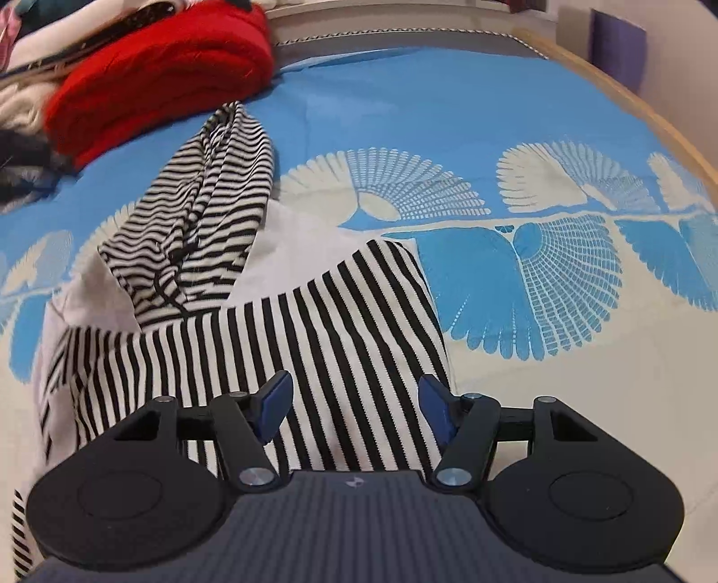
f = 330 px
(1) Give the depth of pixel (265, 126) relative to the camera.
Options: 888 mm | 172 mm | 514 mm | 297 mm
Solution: 514 mm
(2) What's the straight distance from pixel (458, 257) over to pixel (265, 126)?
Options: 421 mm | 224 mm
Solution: 421 mm
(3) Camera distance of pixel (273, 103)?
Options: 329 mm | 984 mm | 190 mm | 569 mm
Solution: 569 mm
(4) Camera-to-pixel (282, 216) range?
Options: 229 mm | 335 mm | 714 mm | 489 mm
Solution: 335 mm
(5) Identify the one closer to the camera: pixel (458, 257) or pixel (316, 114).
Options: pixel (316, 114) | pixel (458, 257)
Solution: pixel (458, 257)
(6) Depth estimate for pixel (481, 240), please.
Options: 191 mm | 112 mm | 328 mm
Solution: 328 mm
